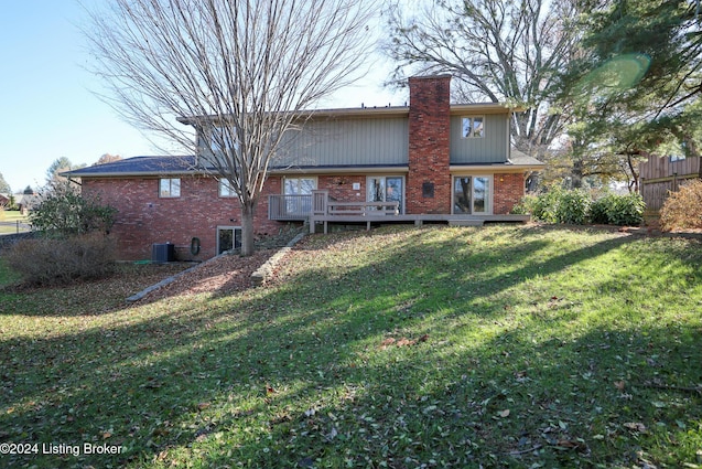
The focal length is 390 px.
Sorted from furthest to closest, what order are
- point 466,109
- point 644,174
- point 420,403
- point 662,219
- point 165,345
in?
point 644,174, point 466,109, point 662,219, point 165,345, point 420,403

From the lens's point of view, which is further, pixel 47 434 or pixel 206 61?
pixel 206 61

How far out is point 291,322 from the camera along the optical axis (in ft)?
19.5

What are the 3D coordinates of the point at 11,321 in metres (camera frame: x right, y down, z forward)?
(-6.67, 1.71, 7.61)

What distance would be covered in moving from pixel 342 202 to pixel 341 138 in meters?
3.32

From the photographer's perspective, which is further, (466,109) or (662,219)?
(466,109)

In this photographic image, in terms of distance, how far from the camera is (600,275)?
6.44m

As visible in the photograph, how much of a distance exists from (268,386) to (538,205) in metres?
12.8

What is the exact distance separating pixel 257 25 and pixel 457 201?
31.1ft

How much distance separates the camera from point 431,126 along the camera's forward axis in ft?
49.3

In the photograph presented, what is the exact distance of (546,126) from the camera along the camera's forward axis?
75.2 ft

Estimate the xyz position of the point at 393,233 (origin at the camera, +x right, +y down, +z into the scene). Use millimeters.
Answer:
(1337, -36, 12080)

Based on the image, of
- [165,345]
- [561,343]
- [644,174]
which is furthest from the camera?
[644,174]

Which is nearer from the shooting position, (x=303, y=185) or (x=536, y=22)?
(x=303, y=185)

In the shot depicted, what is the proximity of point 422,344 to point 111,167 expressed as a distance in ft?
61.3

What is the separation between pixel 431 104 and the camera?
49.4 feet

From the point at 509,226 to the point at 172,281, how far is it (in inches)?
380

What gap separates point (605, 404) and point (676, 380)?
771mm

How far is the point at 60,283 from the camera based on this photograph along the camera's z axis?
1170cm

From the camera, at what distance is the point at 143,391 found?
409 centimetres

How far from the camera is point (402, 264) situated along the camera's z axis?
28.2 feet

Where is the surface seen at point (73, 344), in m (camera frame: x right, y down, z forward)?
(-4.28, 1.70, 5.97)

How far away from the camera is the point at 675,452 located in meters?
2.49
